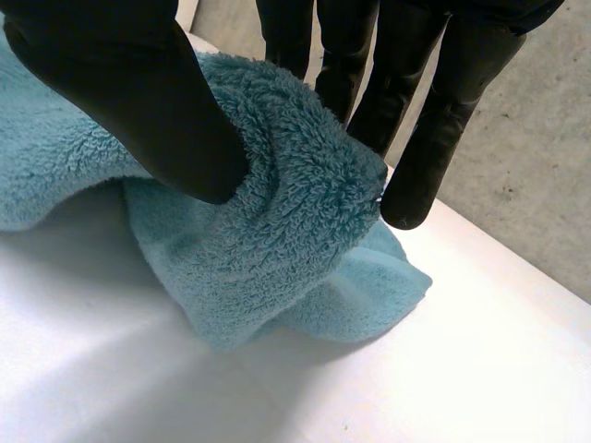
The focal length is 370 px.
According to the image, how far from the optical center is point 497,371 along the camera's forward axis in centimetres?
31.7

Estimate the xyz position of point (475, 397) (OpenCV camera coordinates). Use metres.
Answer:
(0.142, 0.139, 0.279)

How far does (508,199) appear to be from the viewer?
1.910 ft

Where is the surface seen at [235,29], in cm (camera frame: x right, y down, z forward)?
(-12.9, -42.8, 81.6)

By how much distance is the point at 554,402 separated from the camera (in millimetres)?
317

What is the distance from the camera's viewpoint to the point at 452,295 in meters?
0.384

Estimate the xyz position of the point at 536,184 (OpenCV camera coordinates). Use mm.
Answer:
(377, -53, 557)

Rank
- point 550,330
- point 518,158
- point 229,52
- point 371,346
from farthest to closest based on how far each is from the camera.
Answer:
point 229,52
point 518,158
point 550,330
point 371,346

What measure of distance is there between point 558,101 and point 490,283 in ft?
0.971

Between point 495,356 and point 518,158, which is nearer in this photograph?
point 495,356

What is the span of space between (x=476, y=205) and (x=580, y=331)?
233mm

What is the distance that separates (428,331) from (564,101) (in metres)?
0.434

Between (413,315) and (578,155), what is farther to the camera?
(578,155)

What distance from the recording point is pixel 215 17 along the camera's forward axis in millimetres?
841

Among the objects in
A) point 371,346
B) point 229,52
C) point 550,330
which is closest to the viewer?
point 371,346

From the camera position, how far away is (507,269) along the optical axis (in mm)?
516

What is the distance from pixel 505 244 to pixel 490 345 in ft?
1.020

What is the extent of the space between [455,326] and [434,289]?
0.045 meters

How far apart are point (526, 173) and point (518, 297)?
0.215 metres

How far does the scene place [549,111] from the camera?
0.530 metres

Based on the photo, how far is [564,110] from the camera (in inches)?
20.50

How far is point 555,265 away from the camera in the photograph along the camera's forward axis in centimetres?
56.4

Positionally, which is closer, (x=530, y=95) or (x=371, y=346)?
(x=371, y=346)
